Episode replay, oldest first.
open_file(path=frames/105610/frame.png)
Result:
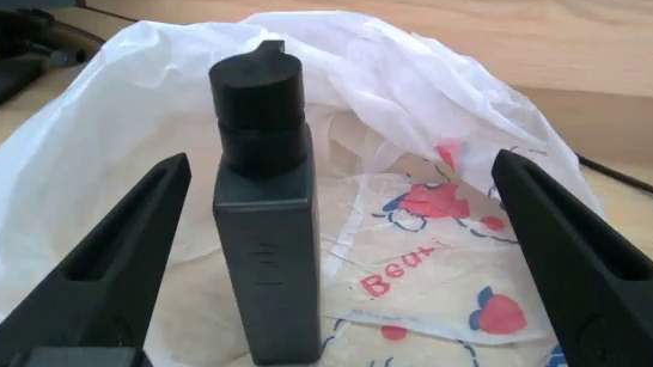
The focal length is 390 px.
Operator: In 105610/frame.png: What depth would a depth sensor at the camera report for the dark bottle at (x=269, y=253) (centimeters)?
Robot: 13.6 centimeters.
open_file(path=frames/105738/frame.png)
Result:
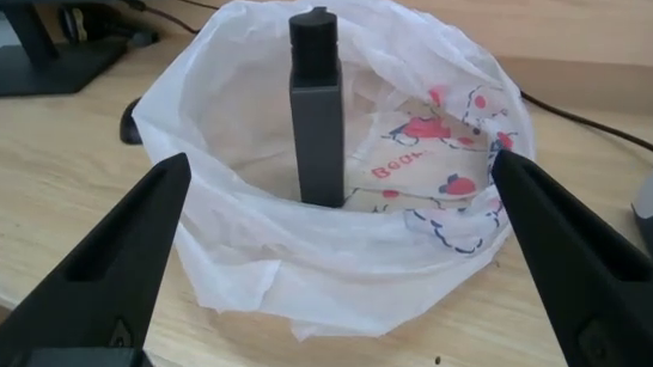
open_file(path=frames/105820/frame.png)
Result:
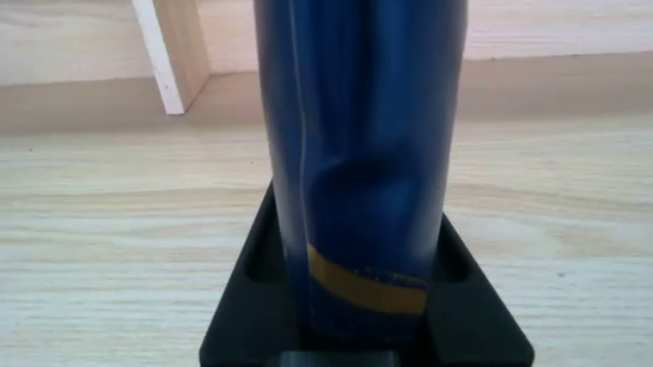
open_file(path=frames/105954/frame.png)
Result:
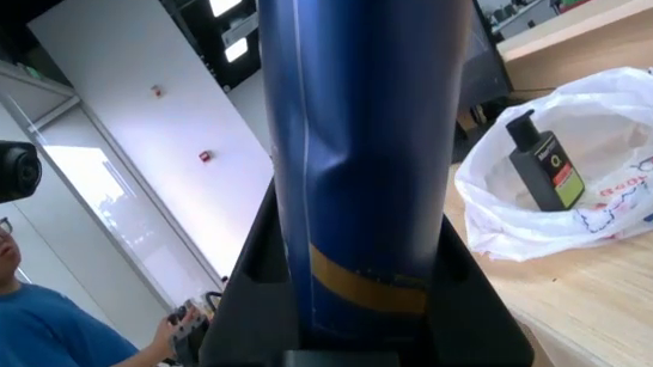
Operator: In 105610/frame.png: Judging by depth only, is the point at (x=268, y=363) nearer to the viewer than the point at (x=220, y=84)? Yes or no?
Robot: No.
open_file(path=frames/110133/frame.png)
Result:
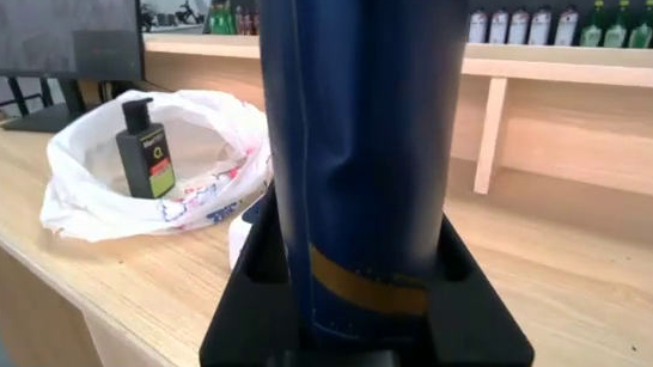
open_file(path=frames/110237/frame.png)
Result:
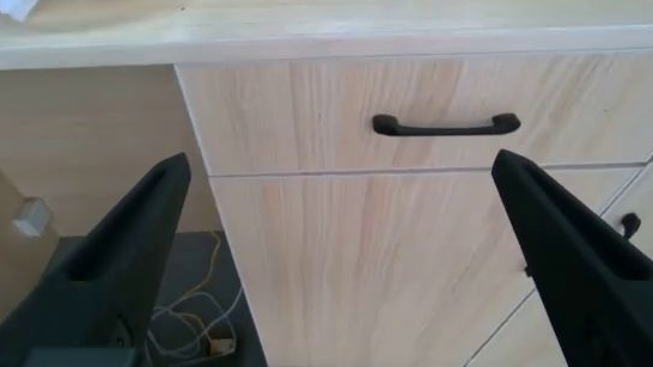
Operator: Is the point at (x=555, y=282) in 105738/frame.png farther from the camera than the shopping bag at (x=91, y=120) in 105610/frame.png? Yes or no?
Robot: No.
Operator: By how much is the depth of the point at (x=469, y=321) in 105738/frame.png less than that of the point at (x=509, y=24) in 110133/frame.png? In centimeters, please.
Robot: 148.0 centimeters.
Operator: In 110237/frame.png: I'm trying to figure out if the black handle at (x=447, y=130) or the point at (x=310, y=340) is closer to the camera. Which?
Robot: The black handle at (x=447, y=130).
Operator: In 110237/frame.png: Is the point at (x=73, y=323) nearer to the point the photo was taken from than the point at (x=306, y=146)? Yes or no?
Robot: Yes.
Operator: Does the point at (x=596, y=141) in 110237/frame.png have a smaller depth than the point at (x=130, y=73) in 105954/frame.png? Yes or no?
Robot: Yes.
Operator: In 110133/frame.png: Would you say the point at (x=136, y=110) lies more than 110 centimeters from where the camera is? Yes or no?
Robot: No.
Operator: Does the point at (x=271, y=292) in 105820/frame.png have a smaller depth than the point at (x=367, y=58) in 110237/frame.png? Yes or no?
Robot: Yes.
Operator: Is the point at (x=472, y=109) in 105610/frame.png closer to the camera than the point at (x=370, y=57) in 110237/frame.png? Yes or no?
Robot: Yes.
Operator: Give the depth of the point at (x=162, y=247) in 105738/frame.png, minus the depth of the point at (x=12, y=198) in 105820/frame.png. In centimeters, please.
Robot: -17.7 centimeters.
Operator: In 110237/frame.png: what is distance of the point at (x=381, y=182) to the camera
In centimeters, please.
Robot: 44.7 centimeters.
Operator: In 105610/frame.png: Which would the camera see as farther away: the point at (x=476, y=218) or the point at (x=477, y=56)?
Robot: The point at (x=477, y=56).
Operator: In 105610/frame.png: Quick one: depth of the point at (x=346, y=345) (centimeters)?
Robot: 19.2 centimeters.
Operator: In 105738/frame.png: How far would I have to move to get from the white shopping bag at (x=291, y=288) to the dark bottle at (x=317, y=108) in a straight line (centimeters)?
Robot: 11.2 centimeters.
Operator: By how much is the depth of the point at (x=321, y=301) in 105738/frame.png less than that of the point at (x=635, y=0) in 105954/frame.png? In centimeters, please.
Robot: 31.9 centimeters.
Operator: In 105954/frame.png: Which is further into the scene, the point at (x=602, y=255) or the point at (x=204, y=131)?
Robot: The point at (x=204, y=131).
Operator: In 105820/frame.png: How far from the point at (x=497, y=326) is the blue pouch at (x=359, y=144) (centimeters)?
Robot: 4.5 centimeters.
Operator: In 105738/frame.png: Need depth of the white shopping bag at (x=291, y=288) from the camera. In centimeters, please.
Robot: 21.3 centimeters.
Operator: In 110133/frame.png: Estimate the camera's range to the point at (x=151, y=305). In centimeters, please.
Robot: 37.1 centimeters.
